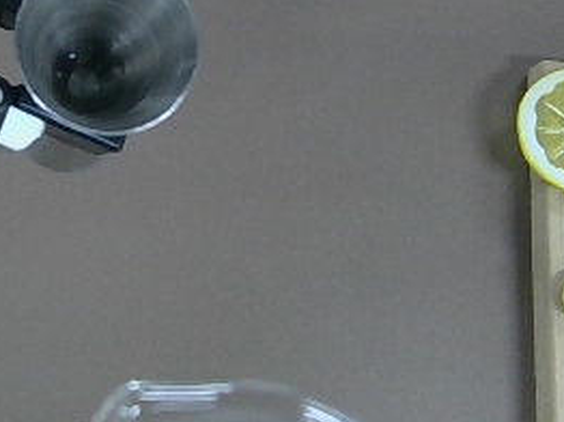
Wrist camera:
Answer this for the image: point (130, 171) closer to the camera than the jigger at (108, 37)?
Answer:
Nope.
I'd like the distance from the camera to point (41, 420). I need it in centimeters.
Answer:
44.4 centimeters.
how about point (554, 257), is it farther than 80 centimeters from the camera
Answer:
Nope.
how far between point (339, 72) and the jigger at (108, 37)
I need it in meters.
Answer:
0.218 meters.
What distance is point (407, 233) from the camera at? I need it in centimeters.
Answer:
48.7 centimeters.
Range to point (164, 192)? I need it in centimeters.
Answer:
46.7 centimeters.
